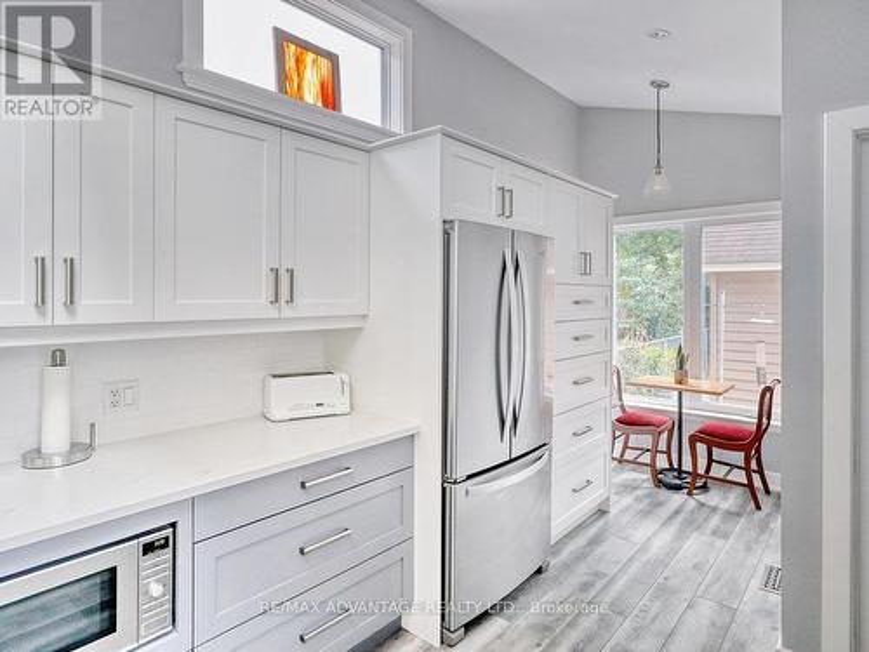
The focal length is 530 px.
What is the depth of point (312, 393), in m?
2.367
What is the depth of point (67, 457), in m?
1.715
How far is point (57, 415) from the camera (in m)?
1.730
